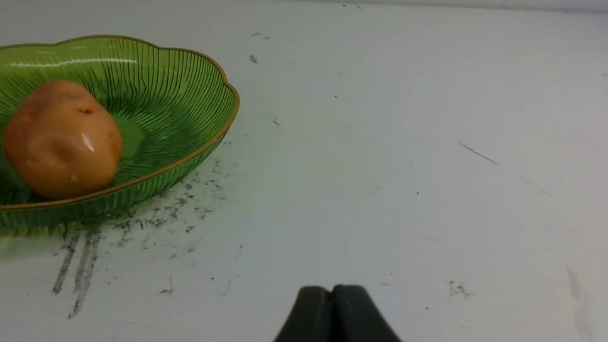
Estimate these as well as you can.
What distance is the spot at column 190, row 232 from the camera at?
14.0 inches

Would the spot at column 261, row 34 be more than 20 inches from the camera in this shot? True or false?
true

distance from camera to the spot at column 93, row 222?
14.3 inches

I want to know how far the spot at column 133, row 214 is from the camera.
14.6 inches

